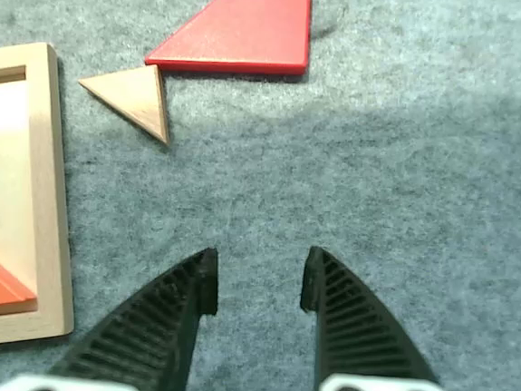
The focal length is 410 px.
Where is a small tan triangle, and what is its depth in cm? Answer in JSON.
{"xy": [134, 95], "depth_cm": 16.8}
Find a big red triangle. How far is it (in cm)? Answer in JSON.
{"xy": [250, 24], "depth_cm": 17.1}
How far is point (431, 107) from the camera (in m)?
0.17
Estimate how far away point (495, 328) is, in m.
0.16
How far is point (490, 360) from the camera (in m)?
0.15
